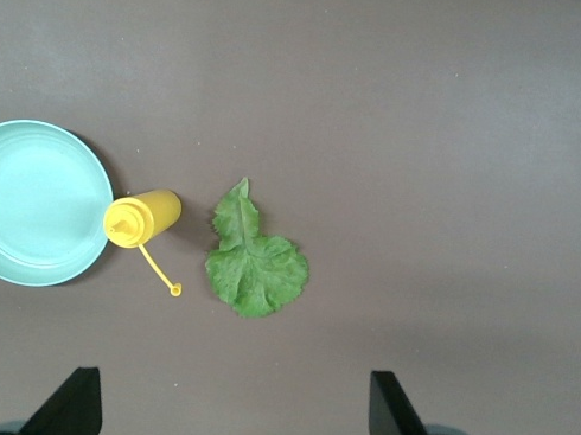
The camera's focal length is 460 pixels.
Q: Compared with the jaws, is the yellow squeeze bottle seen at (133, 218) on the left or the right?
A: left
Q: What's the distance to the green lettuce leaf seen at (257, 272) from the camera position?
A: 0.561 metres
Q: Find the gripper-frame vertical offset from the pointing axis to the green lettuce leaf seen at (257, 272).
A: 0.057 metres down
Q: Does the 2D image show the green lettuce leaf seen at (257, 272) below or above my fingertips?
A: above
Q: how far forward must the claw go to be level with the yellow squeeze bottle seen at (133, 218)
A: 0.255 metres
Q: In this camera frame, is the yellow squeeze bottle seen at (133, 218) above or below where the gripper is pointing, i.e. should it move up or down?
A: up
